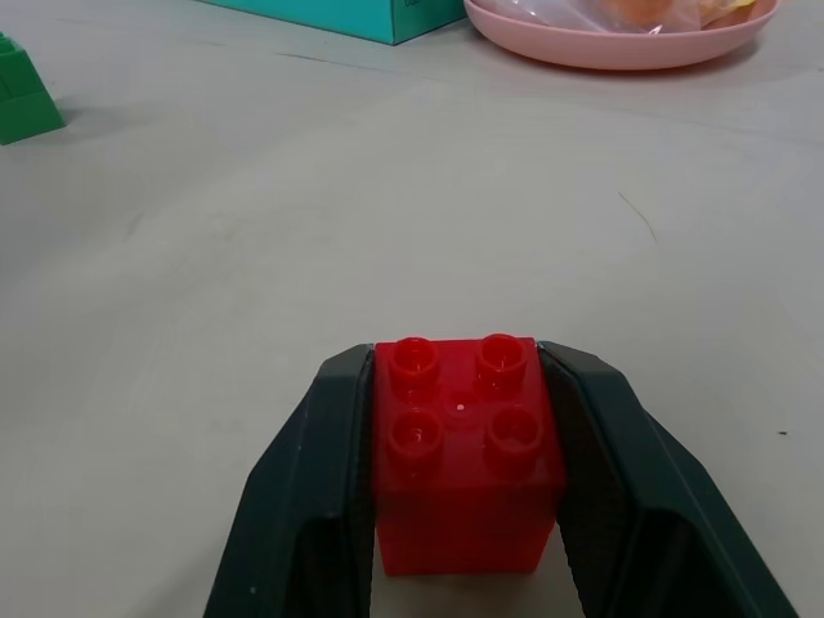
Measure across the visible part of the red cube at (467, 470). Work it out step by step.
True size ≈ 4.3 cm
Endpoints: (464, 340), (471, 572)
Size in pixels = sqrt((471 - 464)^2 + (572 - 340)^2) = 232 px
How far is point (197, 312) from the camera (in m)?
0.149
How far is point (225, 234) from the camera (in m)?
0.178
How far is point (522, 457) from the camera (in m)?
0.071
